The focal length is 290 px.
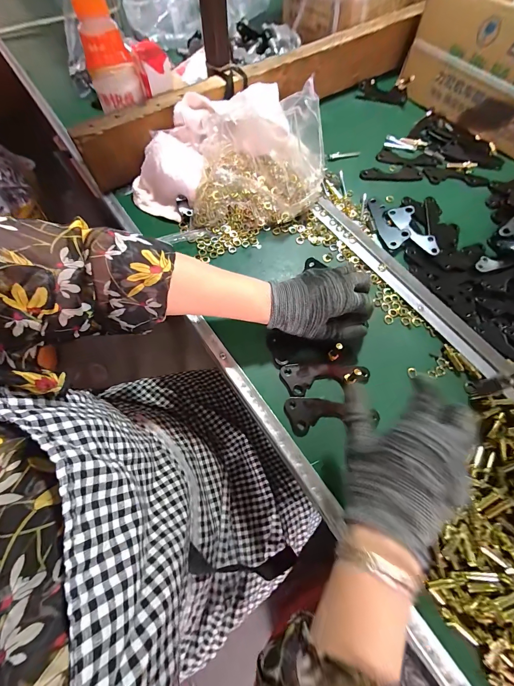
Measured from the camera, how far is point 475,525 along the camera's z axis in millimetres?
292

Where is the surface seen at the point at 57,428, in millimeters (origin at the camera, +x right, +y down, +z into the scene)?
(-138, 59, 198)

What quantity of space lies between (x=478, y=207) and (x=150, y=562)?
0.665 m

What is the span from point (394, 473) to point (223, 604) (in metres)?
0.304

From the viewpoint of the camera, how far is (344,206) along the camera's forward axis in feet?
1.581

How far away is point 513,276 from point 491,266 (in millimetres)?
32

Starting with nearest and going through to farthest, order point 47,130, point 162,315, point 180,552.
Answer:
point 180,552
point 162,315
point 47,130

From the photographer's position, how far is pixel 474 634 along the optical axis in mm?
264

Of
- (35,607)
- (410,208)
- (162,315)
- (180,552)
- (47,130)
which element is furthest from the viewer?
(47,130)

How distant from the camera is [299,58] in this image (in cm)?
50.2

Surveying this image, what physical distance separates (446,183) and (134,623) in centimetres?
69.5

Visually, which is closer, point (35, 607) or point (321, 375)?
point (35, 607)

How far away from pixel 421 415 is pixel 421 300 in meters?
0.235

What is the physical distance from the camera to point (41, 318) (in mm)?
213

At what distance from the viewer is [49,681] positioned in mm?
133

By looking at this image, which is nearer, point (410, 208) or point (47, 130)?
point (410, 208)

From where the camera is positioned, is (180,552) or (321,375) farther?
(321,375)

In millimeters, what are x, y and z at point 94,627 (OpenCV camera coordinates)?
(-85, 148, 149)

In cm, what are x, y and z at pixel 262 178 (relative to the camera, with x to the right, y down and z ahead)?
(0.8, -26.3, 46.0)

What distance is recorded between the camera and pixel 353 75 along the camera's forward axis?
1.932 ft

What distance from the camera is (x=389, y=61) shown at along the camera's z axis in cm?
61.3

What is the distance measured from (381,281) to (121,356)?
3.682 ft

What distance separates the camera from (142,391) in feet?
1.549
